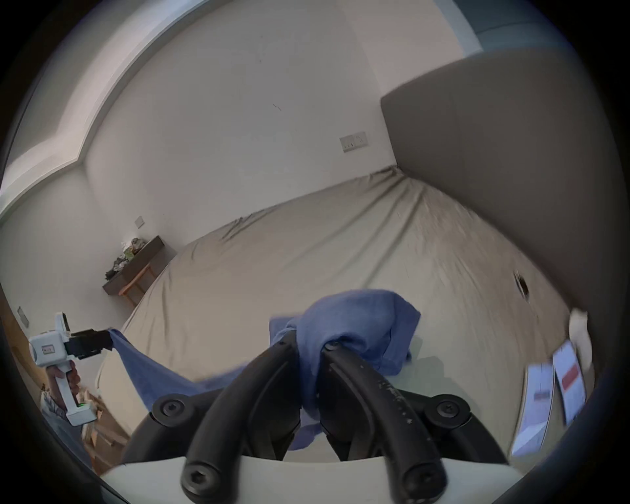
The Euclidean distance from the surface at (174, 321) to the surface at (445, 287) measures 37.1 in.
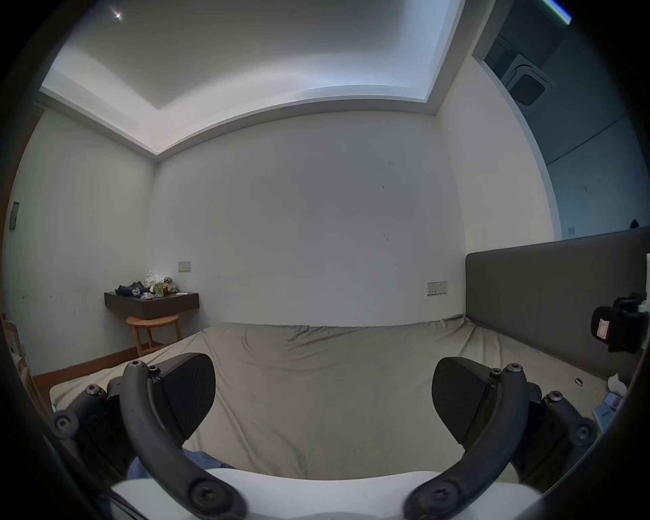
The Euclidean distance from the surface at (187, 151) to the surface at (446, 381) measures 102.6 in.
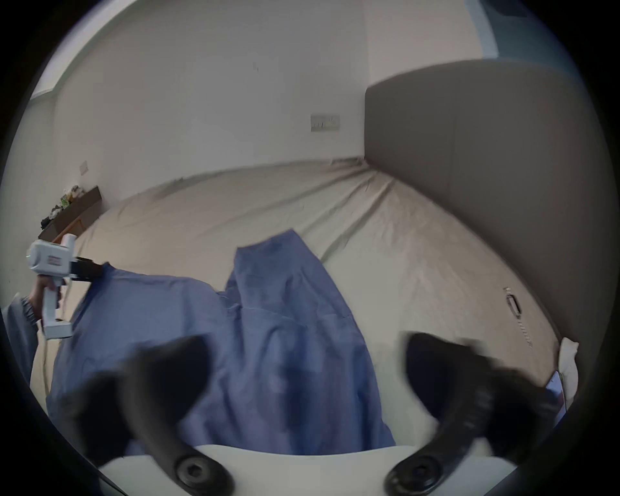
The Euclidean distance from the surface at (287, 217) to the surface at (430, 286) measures 13.8 in.
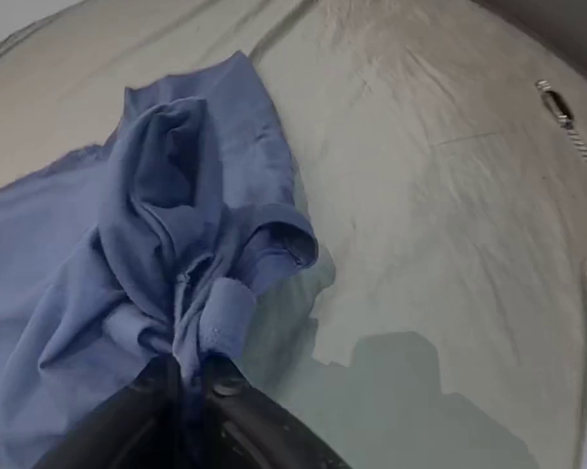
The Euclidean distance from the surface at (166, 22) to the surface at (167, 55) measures 6.4 in.
